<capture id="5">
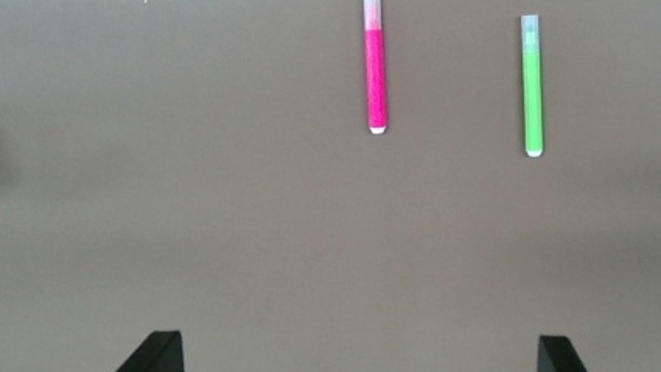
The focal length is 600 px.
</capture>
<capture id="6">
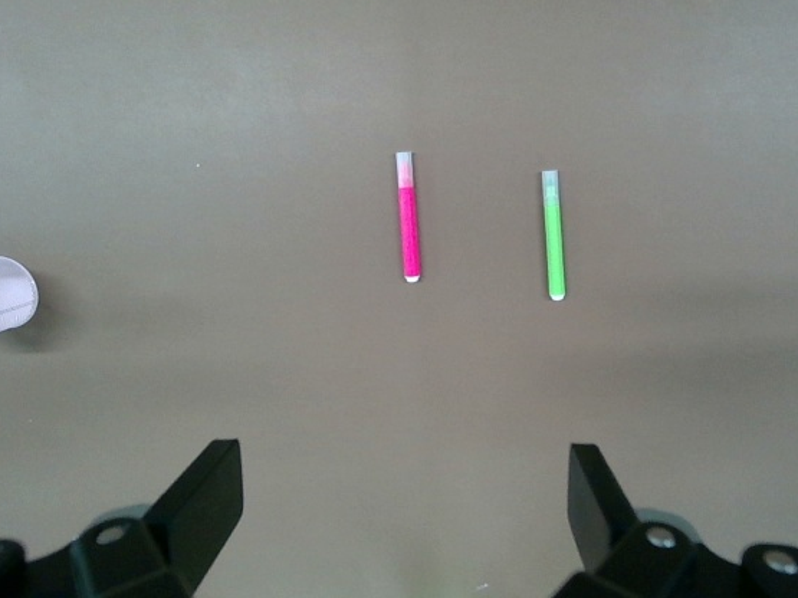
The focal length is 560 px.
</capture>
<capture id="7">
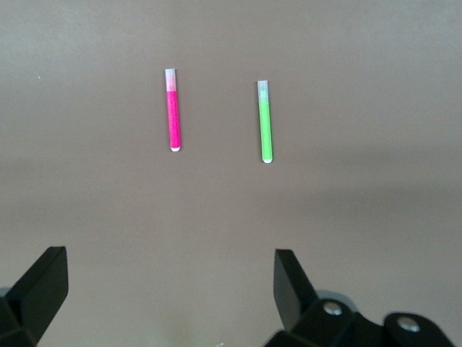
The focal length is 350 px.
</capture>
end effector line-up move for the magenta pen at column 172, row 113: Left by 0.03m, then up by 0.04m.
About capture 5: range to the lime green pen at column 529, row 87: 0.57m.
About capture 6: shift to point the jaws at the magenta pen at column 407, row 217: Left by 0.03m, then up by 0.05m.
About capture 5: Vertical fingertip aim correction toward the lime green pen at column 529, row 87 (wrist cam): Up.
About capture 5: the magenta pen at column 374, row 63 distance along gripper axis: 0.42m.
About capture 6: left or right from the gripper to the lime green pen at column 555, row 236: Right.
